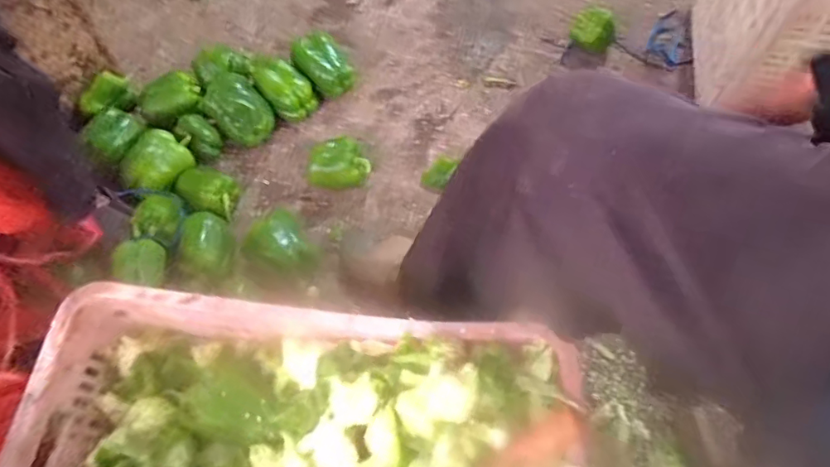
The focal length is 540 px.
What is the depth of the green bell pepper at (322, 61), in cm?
98.8
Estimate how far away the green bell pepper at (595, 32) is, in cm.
102.2
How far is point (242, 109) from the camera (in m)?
0.904
